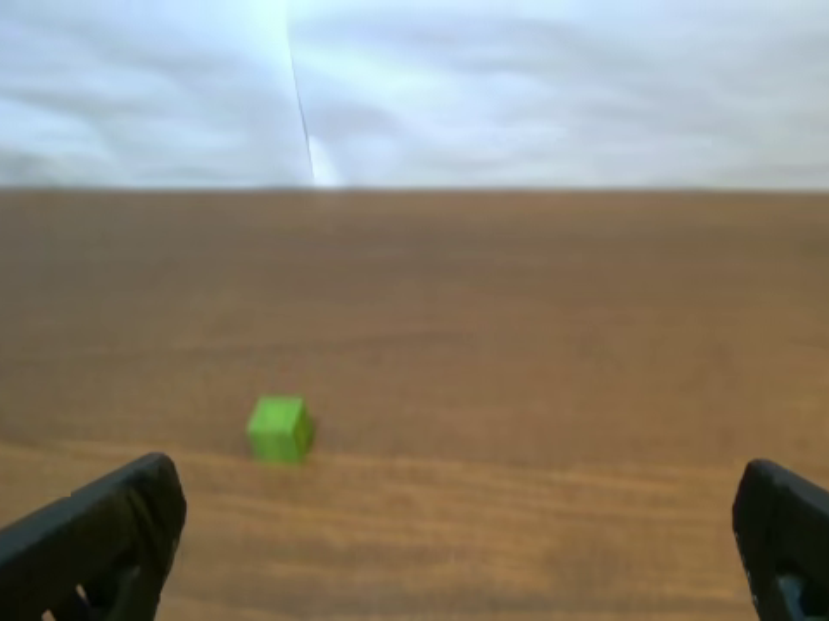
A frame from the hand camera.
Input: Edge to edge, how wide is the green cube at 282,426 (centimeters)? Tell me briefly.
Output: Looks like 3.8 cm.
